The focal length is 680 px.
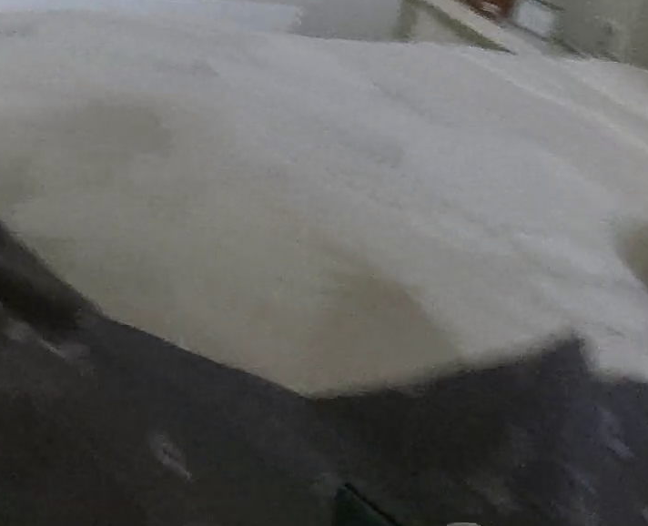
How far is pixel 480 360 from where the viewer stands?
12.78 inches

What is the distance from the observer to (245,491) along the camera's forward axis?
0.22 metres

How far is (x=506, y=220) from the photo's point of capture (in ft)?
1.48

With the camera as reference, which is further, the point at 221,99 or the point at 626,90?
the point at 626,90

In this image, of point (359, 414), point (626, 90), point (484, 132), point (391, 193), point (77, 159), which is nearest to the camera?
point (359, 414)

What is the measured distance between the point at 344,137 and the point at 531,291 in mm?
153

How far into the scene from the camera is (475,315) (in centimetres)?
35.3

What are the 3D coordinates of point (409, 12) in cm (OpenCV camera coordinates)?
(23.1, -60.8, 158.1)

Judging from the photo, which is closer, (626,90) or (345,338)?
(345,338)

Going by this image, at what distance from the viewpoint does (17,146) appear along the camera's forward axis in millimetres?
310

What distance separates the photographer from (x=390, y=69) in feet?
1.93

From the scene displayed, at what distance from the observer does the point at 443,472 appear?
26.1 centimetres

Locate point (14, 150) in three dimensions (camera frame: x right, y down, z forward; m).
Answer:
(-0.150, -0.059, 0.307)

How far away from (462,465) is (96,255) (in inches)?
6.97

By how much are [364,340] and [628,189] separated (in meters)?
0.43

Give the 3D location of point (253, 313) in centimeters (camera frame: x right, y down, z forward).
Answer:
(-3.0, 2.1, 28.7)

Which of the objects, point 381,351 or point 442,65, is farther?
point 442,65

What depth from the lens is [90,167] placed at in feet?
1.04

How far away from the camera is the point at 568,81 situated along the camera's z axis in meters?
0.81

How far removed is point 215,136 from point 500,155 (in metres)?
0.26

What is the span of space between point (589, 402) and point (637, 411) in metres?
0.04

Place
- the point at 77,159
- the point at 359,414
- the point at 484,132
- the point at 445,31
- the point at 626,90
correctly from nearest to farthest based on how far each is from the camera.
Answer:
the point at 359,414 < the point at 77,159 < the point at 484,132 < the point at 626,90 < the point at 445,31

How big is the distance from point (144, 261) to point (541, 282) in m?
0.25
